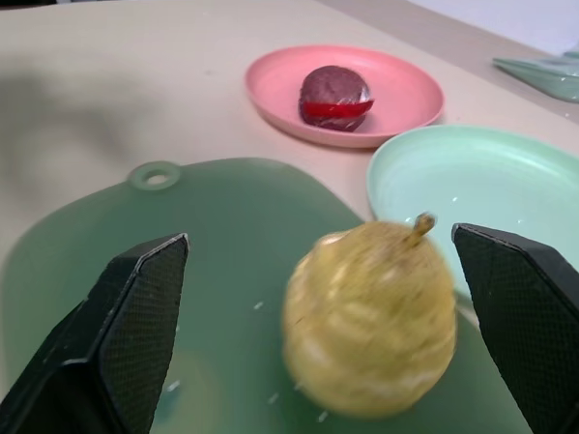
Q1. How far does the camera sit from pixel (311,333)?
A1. Pixel (311,333) sits about 137 millimeters away.

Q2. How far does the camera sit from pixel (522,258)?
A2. Pixel (522,258) sits about 73 millimeters away.

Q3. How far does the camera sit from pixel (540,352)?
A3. Pixel (540,352) sits about 69 millimeters away.

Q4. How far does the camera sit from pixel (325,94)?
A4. Pixel (325,94) sits about 315 millimeters away.

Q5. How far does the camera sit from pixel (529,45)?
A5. Pixel (529,45) sits about 572 millimeters away.

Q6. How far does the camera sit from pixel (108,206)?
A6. Pixel (108,206) sits about 250 millimeters away.

